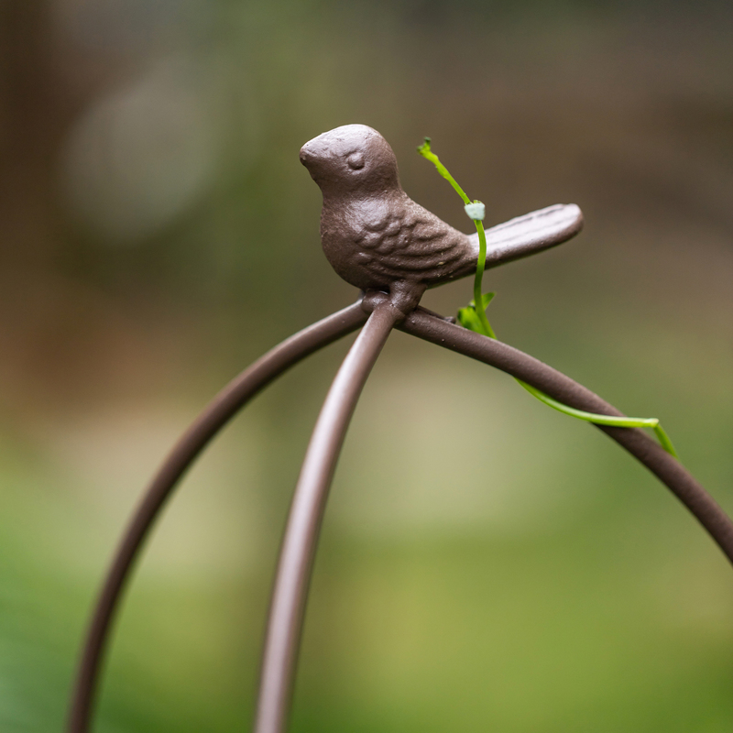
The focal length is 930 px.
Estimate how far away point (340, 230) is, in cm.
24.3
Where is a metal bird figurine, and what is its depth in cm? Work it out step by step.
Location: (402, 224)
Edges: (300, 160), (570, 237)
Apparent size = √((570 - 300)² + (237 - 160)²) = 281 px
True size ≈ 7.3 cm
Distance from the camera = focal length · true size / apparent size = 930 · 7.3 / 281 = 24.2 cm
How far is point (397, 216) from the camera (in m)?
0.239
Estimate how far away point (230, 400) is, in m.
0.278
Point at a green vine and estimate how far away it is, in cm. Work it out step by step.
Location: (484, 327)
Edges: (418, 148), (676, 456)
Apparent size = √((676 - 418)² + (456 - 148)²) = 402 px
True size ≈ 11.0 cm
Distance from the camera = focal length · true size / apparent size = 930 · 11.0 / 402 = 25.4 cm
